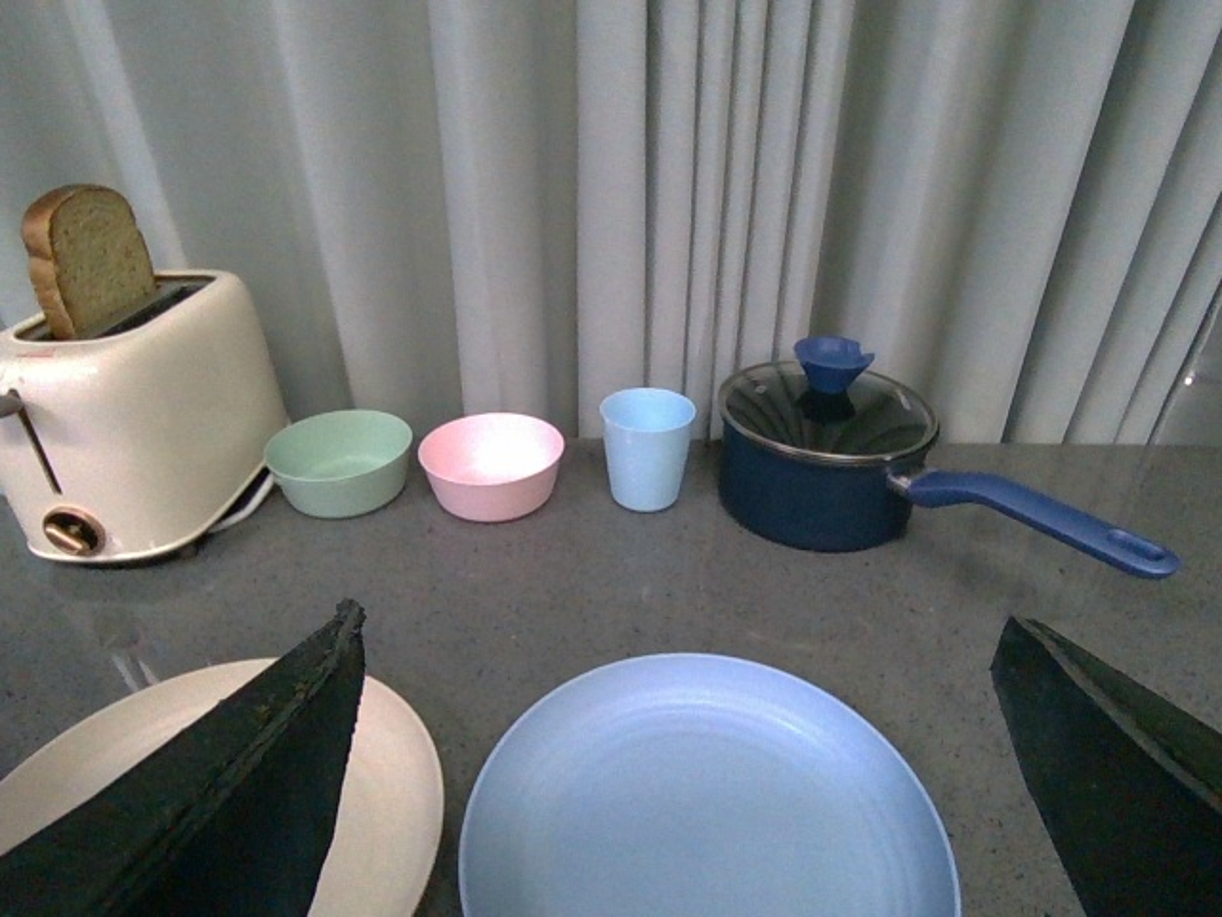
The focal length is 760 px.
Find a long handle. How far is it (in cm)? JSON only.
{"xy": [1041, 522], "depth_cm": 45.8}
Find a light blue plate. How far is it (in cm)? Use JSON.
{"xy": [707, 791], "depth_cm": 38.8}
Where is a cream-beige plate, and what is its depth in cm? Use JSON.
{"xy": [392, 767], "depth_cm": 38.2}
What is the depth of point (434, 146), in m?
0.611
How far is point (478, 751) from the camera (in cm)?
42.0
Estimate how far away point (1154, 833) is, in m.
0.075
